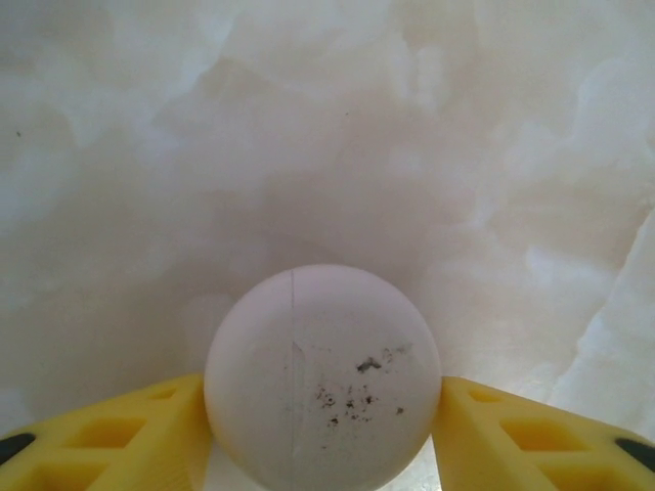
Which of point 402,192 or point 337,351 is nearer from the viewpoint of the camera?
point 337,351

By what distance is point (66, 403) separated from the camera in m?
0.091

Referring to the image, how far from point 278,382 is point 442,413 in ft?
0.118

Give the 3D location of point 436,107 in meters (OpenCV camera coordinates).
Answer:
(0.028, -0.034, 0.097)

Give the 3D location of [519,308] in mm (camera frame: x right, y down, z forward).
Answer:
(50, 15, 101)

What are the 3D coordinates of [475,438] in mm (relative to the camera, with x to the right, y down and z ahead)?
(26, 32, 68)

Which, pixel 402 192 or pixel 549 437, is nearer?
pixel 549 437

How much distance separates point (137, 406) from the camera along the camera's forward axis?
7.3 centimetres

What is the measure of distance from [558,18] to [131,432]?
132 millimetres

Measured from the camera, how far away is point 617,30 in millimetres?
101

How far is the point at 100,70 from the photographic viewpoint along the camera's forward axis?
0.293 feet

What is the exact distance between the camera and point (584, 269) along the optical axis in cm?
10.2

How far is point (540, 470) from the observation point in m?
0.057

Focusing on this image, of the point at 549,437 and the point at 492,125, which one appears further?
the point at 492,125

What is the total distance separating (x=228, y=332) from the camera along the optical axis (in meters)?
0.079

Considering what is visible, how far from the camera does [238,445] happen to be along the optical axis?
0.077 m

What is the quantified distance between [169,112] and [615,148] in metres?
0.111

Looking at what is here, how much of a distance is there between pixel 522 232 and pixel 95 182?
0.102 m

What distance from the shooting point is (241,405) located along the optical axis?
7.6 centimetres

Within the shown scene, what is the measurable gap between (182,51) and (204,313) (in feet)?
0.198

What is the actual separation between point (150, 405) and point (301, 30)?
0.284 feet
